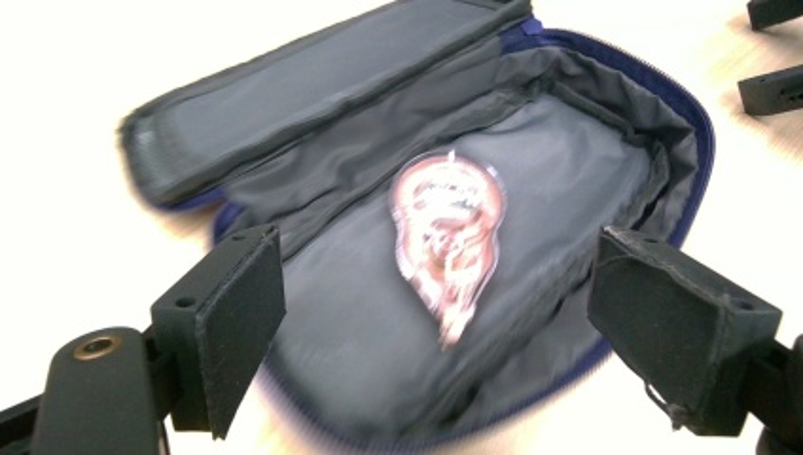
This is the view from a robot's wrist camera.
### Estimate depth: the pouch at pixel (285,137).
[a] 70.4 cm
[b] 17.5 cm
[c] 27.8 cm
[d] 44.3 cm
b

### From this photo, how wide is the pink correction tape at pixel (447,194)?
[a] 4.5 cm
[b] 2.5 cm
a

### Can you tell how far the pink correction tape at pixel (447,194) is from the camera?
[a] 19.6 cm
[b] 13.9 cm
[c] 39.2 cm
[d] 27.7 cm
a

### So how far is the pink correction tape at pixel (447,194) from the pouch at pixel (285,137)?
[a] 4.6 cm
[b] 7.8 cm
b

